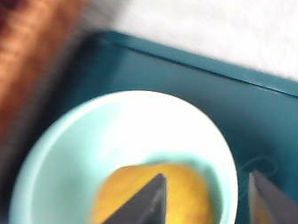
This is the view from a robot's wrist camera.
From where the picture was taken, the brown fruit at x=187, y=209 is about twenty-two centimetres away.
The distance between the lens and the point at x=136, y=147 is twenty-eight centimetres.
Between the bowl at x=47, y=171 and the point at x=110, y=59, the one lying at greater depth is the point at x=110, y=59.
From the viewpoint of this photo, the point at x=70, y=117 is twenty-six centimetres away.
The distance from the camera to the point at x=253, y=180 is eleven centimetres.
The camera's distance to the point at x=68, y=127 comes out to twenty-five centimetres.
